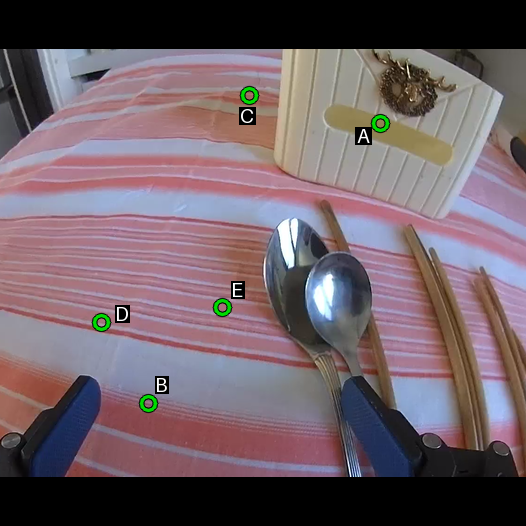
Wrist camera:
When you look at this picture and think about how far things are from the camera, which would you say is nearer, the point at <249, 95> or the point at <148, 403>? The point at <148, 403>
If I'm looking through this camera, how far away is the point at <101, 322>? 12.4cm
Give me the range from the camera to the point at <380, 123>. 16.6cm
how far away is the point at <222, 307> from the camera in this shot 13.7cm
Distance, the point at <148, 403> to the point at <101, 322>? 4.9cm
